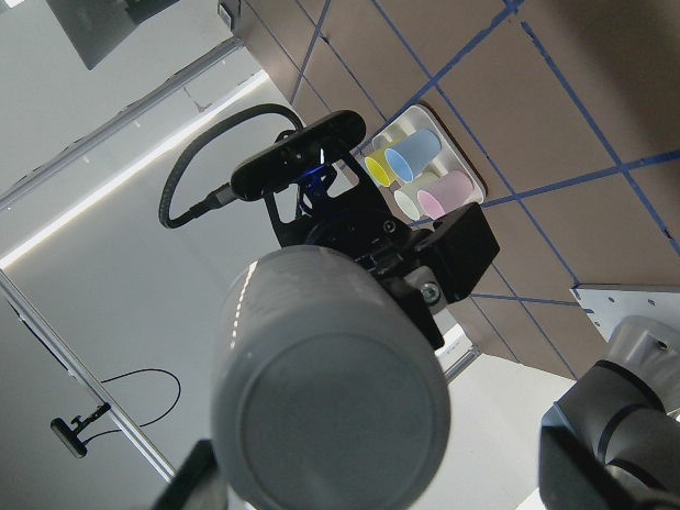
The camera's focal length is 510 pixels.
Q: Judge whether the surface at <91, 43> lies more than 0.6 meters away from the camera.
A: Yes.
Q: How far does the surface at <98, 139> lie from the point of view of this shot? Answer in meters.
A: 1.38
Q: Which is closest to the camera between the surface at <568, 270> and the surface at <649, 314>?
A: surface at <649, 314>
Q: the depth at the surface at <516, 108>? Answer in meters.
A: 0.71
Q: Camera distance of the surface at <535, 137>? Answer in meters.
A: 0.72
